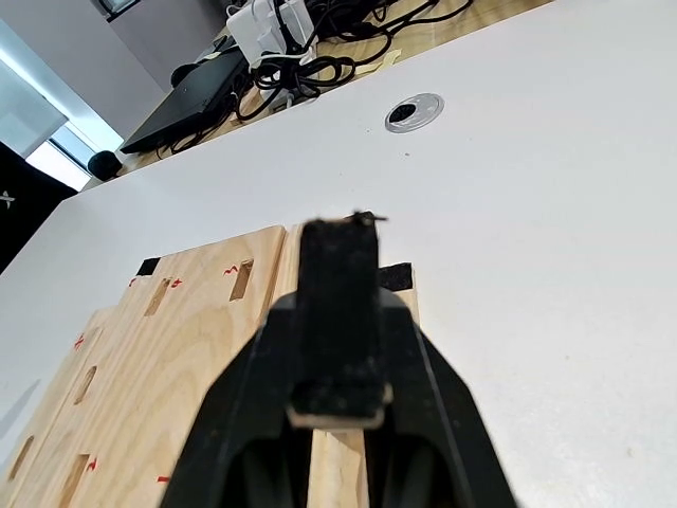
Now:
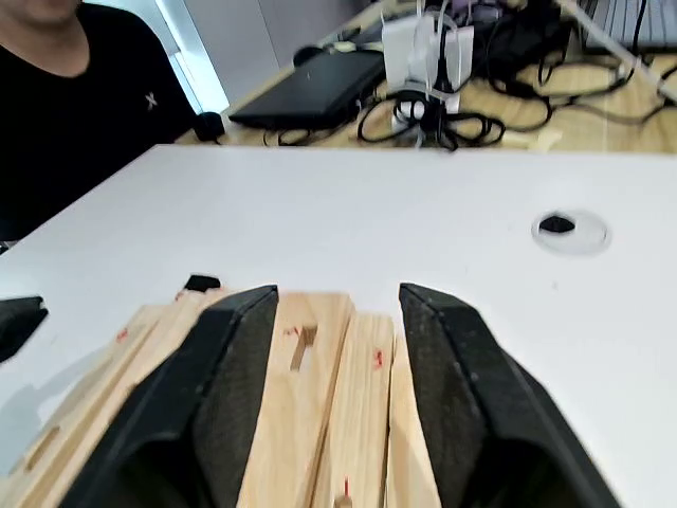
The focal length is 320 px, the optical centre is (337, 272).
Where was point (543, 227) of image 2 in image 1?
[392, 120]
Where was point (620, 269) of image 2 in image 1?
[452, 122]
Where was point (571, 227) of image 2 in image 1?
[413, 109]
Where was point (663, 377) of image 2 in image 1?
[491, 176]
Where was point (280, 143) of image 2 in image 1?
[174, 152]
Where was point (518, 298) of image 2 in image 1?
[383, 176]
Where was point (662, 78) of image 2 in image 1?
out of view
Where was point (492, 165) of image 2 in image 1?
[350, 94]
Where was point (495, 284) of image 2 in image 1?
[365, 174]
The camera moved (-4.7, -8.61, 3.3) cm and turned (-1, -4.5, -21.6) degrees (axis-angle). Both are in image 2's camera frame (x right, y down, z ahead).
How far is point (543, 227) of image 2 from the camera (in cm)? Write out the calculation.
In image 1: (392, 120)
Lens distortion: small
Corrected for the turn = (392, 120) rotated by (1, 4.5, 21.6) degrees = (474, 146)
Shift in y = 146 - 227 = -81 px
Pixels from centre = 146 - 272 = -126 px
Depth = (focal length * move down - pixels from centre * move ahead) / shift = (320 * (-8.61) - (-126) * 3.3) / (-81) = (-2755.2 - (-415.8)) / (-81) = -2339.4 / (-81) = 28.9 cm
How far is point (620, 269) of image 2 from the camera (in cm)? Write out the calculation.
In image 1: (452, 122)
Lens distortion: small
Corrected for the turn = (452, 122) rotated by (1, 4.5, 21.6) degrees = (533, 170)
Shift in y = 170 - 269 = -99 px
Pixels from centre = 170 - 272 = -102 px
Depth = (focal length * move down - pixels from centre * move ahead) / shift = (320 * (-8.61) - (-102) * 3.3) / (-99) = (-2755.2 - (-336.6)) / (-99) = -2418.6 / (-99) = 24.4 cm
